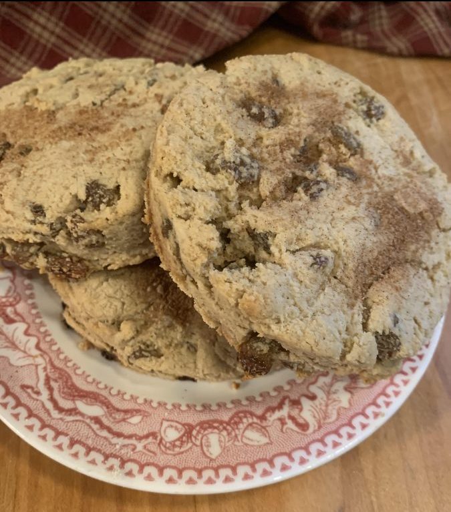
the raisin at x=257, y=354 measured width (cm): 1
real distance the raisin at x=257, y=354 to the baked good at x=145, y=324 (cm): 4
sensor-to-raisin at x=257, y=354 distance (cm): 20
